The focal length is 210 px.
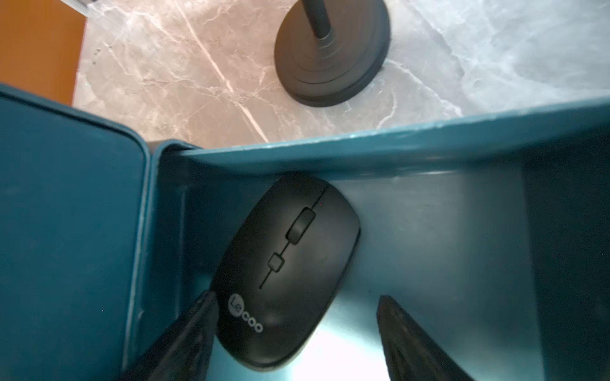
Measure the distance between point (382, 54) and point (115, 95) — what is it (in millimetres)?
417

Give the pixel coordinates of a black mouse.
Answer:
(287,263)

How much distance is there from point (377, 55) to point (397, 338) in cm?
19.4

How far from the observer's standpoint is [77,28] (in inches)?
17.50

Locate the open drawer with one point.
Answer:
(363, 145)

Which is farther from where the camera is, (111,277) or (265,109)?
(265,109)

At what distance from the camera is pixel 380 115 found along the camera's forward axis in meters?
0.19

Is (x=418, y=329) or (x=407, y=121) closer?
(x=418, y=329)

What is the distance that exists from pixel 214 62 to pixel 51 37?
16.07 inches

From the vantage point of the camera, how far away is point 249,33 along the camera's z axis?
260 millimetres

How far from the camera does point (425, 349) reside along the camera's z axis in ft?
0.21

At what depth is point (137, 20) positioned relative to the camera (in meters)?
0.35

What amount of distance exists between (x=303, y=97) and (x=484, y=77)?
147 millimetres

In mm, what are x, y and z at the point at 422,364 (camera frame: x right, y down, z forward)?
(36, 49, 63)

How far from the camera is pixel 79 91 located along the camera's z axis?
0.40 m

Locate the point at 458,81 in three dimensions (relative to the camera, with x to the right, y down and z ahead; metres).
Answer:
(0.129, -0.078, 0.171)

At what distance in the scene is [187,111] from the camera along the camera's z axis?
287 millimetres

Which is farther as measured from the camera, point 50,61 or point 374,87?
point 50,61

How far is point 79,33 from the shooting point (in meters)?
0.45

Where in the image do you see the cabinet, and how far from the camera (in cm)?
[66,197], 5.5 cm

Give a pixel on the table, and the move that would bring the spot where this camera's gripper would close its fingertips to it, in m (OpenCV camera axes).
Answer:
[165,66], offset (-0.196, -0.215, 0.220)

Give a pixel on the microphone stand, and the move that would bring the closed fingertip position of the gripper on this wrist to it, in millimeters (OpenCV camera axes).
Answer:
(330,56), offset (29, -163, 102)
